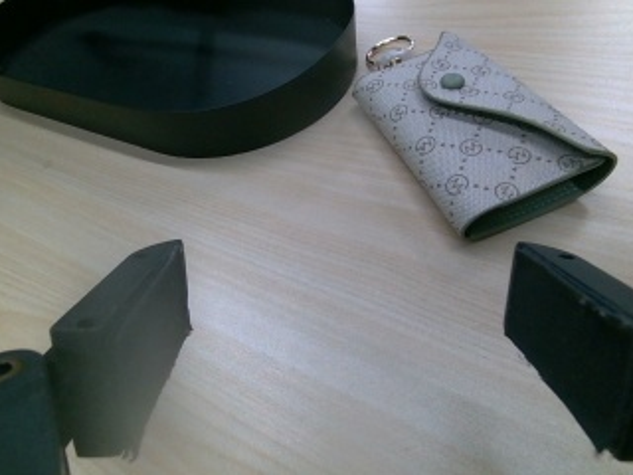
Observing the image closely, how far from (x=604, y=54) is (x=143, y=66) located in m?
0.278

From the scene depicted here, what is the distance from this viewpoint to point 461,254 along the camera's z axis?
0.548ft

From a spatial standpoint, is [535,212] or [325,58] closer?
[535,212]

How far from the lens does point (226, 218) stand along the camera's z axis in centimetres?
19.6

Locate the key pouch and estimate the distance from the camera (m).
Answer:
(487,127), 0.176 m

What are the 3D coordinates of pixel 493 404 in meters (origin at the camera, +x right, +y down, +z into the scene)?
(0.055, 0.052, 0.133)

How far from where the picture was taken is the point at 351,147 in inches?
8.38

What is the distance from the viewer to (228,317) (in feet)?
0.542

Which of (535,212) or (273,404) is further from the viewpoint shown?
(535,212)

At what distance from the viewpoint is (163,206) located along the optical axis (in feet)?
0.680

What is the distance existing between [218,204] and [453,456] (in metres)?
0.140

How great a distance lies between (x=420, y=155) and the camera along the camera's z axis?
179 millimetres

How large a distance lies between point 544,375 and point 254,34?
0.275m

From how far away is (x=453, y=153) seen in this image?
17.1cm

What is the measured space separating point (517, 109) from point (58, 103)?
0.796ft

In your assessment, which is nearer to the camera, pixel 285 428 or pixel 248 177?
pixel 285 428

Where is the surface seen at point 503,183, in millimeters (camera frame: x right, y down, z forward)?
(69, -20, 161)

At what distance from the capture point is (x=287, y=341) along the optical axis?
15.6 cm
